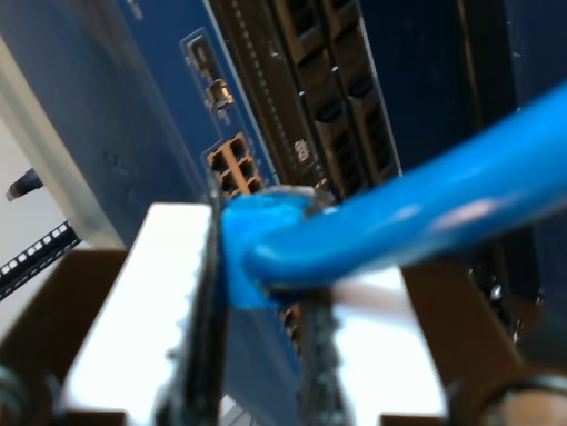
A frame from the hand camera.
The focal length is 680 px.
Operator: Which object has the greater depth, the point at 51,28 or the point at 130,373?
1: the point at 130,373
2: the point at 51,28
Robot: 2
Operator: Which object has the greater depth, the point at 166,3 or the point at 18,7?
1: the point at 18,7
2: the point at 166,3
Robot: 1
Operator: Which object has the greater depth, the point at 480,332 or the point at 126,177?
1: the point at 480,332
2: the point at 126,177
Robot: 2
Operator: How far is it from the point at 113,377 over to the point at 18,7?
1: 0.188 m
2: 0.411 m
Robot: 2
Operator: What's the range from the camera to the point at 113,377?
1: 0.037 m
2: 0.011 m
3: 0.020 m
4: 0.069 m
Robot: 4
